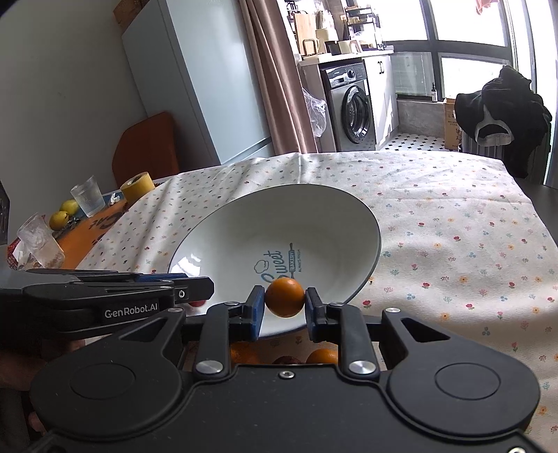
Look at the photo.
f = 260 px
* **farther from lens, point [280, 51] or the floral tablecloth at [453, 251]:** Point [280, 51]
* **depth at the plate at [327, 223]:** 27.3 cm
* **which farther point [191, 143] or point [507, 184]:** Point [191, 143]
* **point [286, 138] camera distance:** 122.4 cm
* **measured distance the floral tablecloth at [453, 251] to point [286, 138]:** 112.3 cm
